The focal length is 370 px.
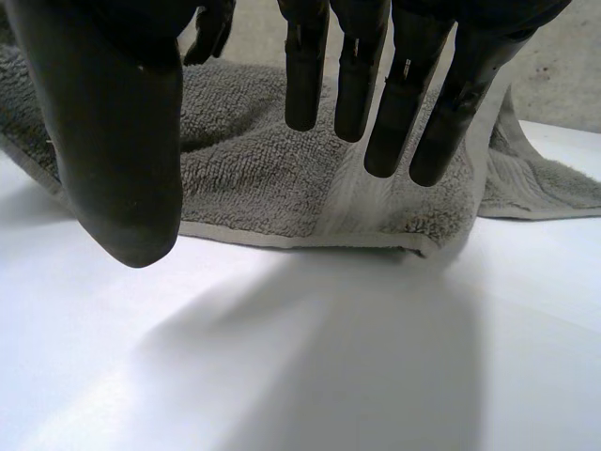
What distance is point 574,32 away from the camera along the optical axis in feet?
1.711

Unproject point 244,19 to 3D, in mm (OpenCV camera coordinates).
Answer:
(-112, -432, 783)

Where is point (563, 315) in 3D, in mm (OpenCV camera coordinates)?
(180, 63, 248)

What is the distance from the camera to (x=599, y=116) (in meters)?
0.541

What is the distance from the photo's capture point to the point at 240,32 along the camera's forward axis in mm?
799

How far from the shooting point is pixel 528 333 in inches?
9.27

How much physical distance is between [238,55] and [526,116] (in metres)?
0.591

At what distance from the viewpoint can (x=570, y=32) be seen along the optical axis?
20.63 inches

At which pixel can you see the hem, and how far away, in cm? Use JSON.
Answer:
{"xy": [283, 241], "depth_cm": 29.4}

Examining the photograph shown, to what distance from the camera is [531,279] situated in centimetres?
27.3

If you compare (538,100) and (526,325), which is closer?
(526,325)

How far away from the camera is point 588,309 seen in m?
0.252

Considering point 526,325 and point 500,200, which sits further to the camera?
point 500,200

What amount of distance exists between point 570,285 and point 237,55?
77.6cm

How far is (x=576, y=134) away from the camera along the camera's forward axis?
540 millimetres

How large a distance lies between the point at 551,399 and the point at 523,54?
545 mm

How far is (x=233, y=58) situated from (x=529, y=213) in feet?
2.335
